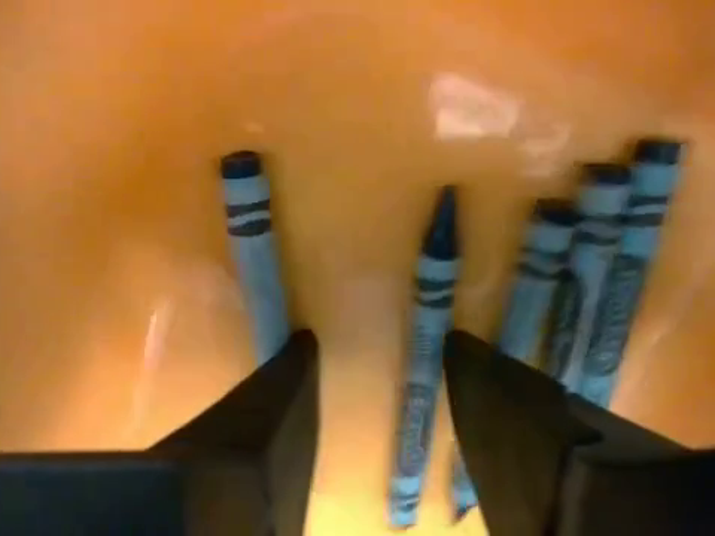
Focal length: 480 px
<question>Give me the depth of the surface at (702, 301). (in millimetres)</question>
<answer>about 108 millimetres</answer>
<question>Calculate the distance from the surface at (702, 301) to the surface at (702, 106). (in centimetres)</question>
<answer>about 4.3 centimetres</answer>
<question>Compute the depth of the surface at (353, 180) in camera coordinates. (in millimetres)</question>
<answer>about 96 millimetres</answer>
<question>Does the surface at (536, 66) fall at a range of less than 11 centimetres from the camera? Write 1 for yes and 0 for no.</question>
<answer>1</answer>
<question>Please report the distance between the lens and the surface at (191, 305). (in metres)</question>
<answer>about 0.109 metres</answer>
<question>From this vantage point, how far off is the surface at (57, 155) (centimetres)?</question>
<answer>about 9.5 centimetres</answer>
